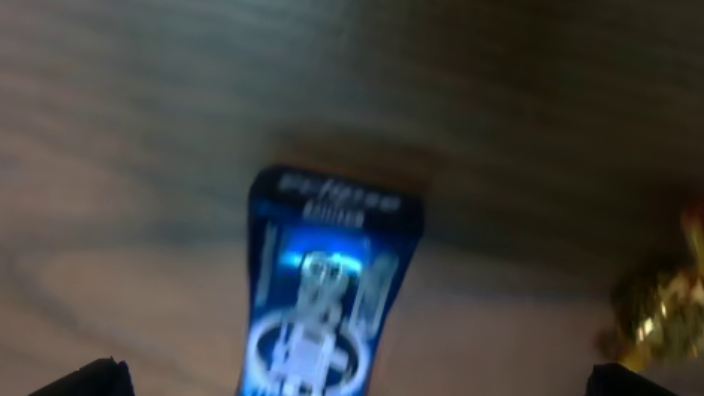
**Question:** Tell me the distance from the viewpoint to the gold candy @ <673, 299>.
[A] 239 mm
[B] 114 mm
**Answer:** B

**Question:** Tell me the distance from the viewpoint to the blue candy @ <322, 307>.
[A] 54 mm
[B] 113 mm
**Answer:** B

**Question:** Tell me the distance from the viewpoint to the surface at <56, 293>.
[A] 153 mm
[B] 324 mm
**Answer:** A

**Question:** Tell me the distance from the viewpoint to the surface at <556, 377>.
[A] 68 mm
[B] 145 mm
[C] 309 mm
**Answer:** B

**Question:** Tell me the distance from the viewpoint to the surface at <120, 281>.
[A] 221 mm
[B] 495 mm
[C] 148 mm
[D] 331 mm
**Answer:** C

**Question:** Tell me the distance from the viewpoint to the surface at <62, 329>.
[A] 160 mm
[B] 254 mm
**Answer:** A

